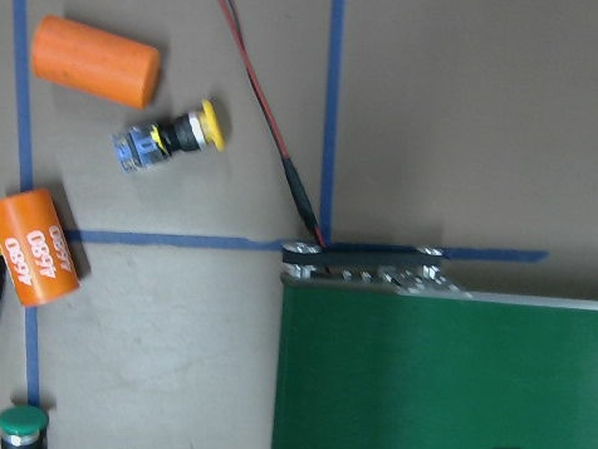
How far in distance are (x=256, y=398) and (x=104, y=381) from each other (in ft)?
0.429

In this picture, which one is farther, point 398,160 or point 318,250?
point 398,160

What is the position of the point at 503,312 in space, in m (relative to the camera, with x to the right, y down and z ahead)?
(0.145, 0.063, 0.421)

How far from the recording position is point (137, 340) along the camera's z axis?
1.572 feet

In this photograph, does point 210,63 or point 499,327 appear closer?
point 499,327

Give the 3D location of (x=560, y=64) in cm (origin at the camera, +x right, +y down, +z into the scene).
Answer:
(20.4, -12.4, 47.7)

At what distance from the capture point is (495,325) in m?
0.422

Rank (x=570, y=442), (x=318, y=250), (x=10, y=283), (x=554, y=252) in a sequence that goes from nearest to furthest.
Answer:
(x=318, y=250), (x=570, y=442), (x=10, y=283), (x=554, y=252)

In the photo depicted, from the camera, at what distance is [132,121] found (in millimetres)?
458

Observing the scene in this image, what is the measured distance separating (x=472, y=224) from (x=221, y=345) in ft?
0.757

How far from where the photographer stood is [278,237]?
0.476m

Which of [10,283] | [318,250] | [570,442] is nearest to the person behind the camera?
[318,250]

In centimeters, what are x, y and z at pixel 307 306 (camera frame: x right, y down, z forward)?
(0.6, 5.8, 40.9)

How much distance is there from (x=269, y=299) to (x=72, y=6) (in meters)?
0.275

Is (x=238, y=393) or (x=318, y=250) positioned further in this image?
(x=238, y=393)

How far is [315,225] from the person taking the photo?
1.551 ft

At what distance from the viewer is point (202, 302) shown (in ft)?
1.570

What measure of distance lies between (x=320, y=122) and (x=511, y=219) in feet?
0.577

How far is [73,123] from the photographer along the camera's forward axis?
1.492ft

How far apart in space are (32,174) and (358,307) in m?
0.278

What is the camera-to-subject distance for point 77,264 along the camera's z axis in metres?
0.469

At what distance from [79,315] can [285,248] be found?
195 millimetres

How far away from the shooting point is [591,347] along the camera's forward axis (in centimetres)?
43.1
